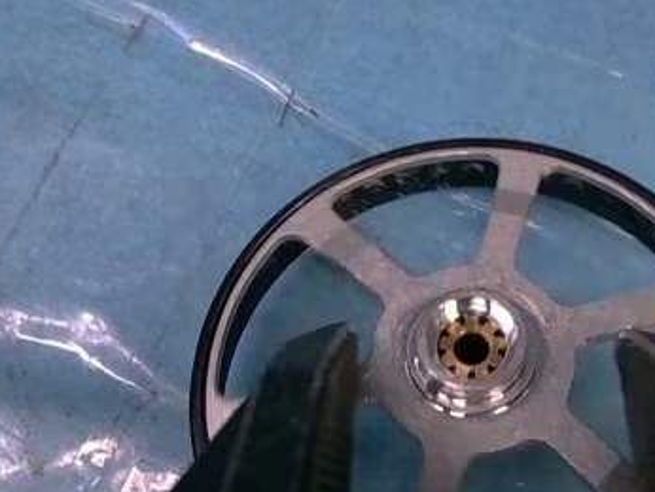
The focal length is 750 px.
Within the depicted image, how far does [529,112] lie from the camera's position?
145 millimetres

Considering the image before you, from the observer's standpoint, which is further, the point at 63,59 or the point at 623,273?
the point at 63,59

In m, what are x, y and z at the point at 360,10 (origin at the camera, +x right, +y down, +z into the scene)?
(0.007, -0.050, 0.158)

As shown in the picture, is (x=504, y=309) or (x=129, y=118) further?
(x=129, y=118)

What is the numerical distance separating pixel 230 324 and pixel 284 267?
16mm

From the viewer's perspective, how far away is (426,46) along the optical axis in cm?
15.3

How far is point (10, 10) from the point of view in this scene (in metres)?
0.163

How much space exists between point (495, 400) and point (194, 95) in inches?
3.41

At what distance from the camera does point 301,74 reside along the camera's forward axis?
5.99 inches

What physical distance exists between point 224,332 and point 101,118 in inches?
2.10

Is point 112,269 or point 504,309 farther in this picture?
point 112,269

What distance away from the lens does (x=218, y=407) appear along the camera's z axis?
12.2cm

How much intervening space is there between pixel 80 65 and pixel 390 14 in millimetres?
64

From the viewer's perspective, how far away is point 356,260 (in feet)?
0.426

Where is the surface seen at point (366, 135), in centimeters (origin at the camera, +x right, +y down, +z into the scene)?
(0.8, -2.1, 14.5)

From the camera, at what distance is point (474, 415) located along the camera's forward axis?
104 millimetres

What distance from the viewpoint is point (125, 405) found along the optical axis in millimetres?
130

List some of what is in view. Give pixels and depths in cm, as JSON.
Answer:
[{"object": "spoked rotor", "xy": [477, 407], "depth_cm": 10.5}]
